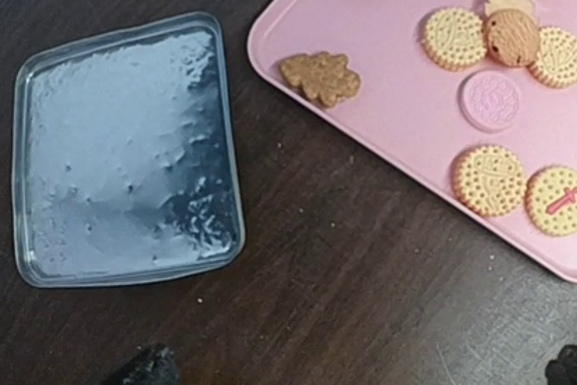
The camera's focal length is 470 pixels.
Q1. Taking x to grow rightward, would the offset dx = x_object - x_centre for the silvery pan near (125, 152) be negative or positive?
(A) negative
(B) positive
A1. A

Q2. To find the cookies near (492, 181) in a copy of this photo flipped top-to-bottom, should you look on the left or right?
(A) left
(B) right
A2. B

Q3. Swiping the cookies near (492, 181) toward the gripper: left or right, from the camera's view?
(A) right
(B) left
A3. B

